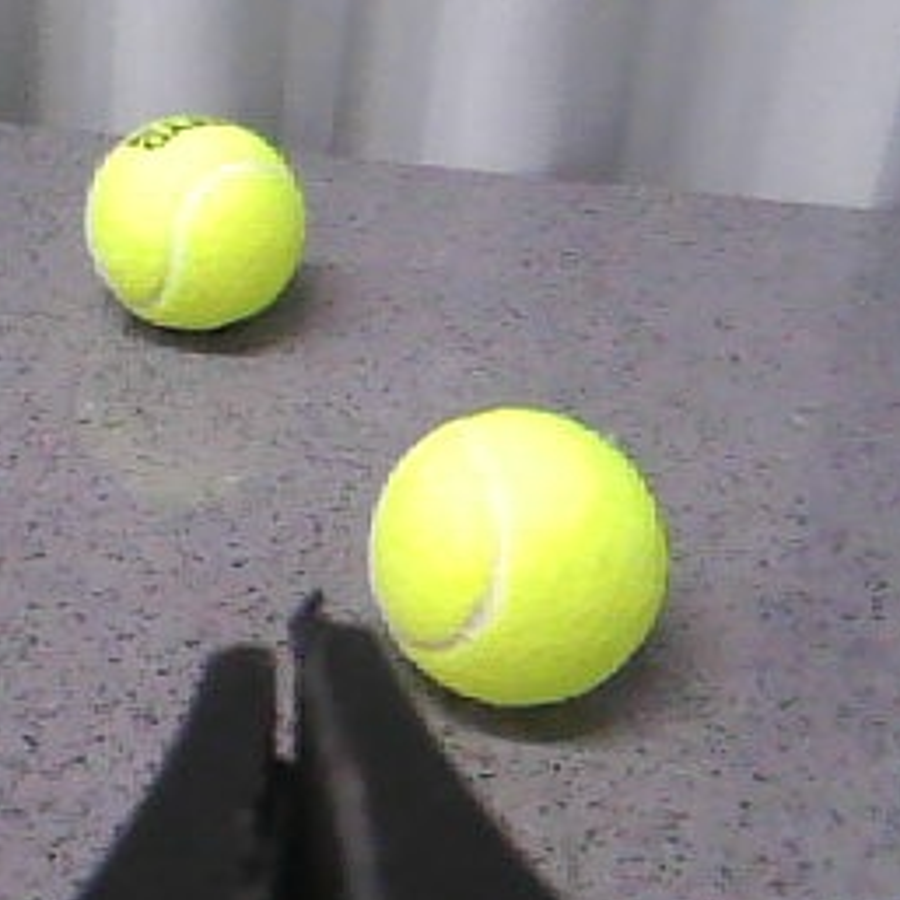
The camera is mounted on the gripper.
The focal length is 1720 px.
Determine the physical width of the ball @ [513, 527].
=> 2.6in
